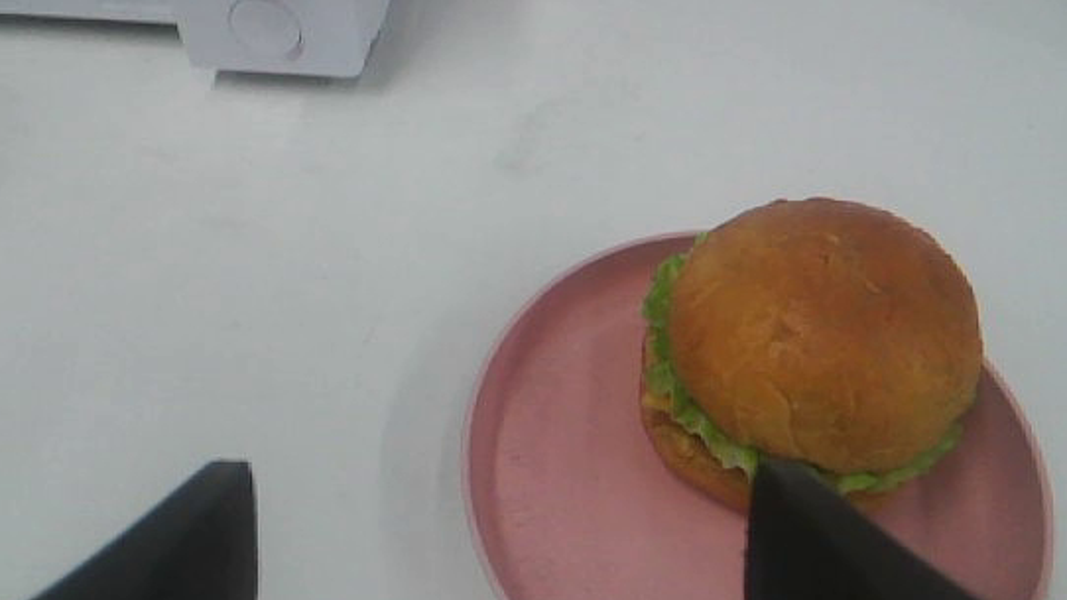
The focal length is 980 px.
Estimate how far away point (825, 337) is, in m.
0.30
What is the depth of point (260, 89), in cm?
54.0
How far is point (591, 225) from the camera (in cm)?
47.4
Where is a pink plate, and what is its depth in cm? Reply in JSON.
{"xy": [564, 490], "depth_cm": 38.0}
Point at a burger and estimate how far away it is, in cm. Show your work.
Location: (819, 333)
Endpoints: (644, 356), (982, 352)
Span in the image = sqrt((982 - 644)^2 + (356 - 352)^2) = 338 px
Real span: about 11.0 cm
Distance = focal length * real span / span in the image = 980 * 11.0 / 338 = 31.9 cm
